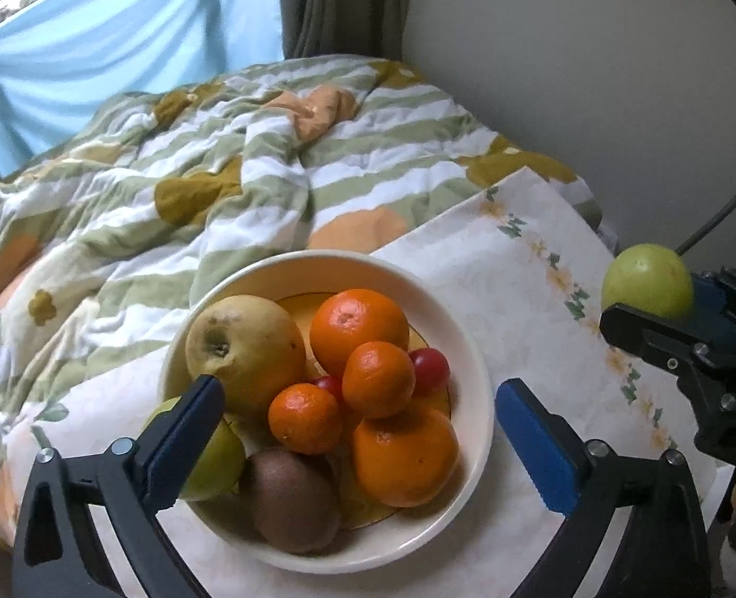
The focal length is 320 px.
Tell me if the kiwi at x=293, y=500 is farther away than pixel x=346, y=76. no
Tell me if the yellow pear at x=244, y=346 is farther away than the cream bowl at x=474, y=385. no
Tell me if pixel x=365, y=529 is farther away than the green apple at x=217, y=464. yes
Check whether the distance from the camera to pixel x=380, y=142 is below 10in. no
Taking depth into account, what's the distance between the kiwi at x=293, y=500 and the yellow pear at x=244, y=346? roughly 0.081m
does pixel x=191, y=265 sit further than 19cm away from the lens yes
